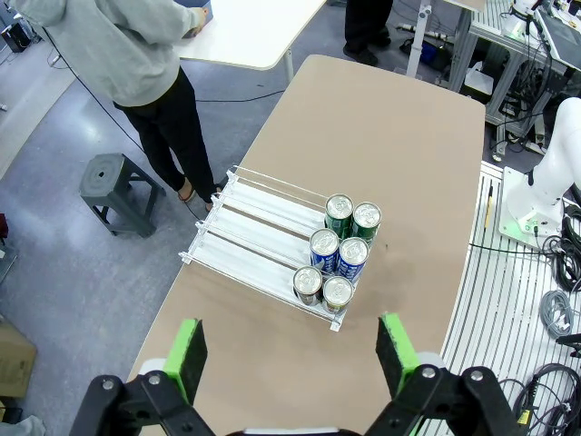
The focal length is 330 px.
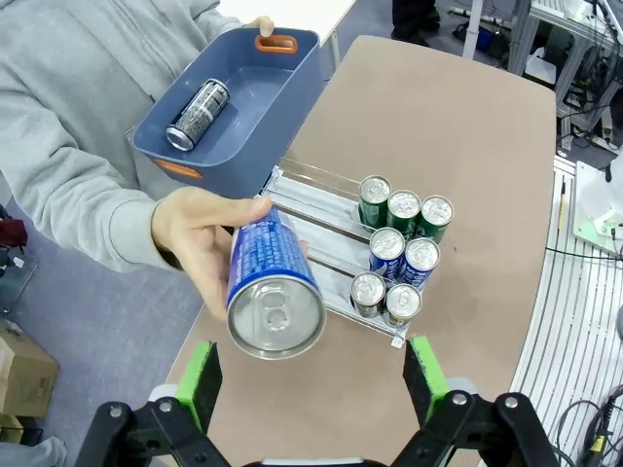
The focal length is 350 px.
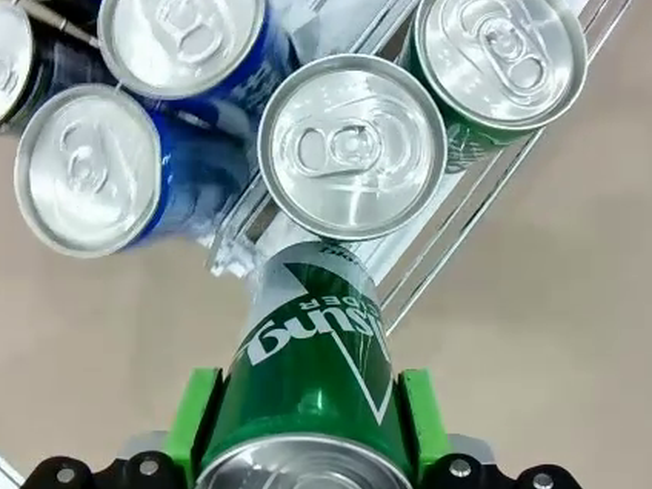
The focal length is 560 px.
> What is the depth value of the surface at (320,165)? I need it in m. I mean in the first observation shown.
Around 0.804 m.
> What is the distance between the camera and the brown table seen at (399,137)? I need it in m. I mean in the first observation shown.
Around 0.824 m.
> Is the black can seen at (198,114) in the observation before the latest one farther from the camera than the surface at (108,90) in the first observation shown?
No.
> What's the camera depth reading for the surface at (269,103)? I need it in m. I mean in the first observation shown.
Around 2.150 m.
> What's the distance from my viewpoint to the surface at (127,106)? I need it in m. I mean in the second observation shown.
Around 0.496 m.
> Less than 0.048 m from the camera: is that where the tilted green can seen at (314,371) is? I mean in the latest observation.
No.
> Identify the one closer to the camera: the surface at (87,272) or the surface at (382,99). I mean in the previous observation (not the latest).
The surface at (382,99).
